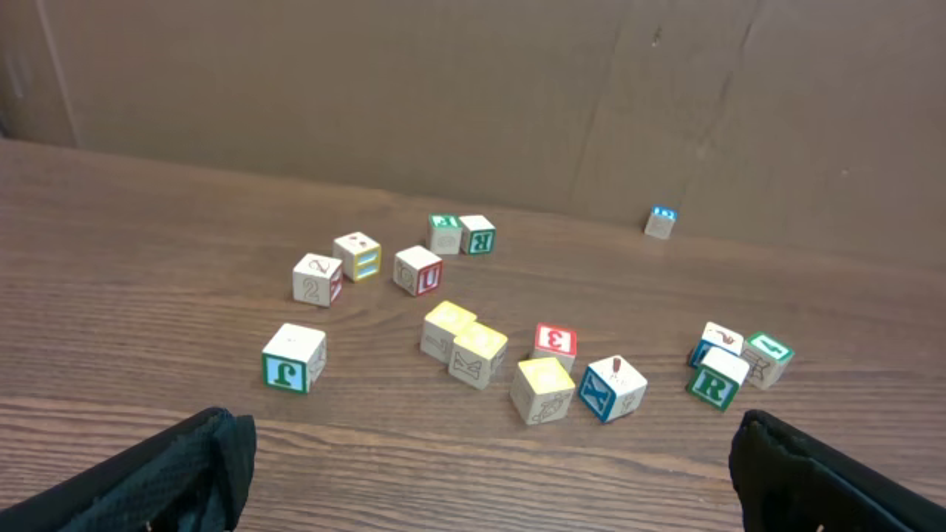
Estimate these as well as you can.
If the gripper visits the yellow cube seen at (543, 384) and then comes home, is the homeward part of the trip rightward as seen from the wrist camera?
No.

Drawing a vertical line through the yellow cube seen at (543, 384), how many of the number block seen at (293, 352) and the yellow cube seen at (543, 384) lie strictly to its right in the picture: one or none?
None.

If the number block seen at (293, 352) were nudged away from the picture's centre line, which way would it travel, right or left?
Left.

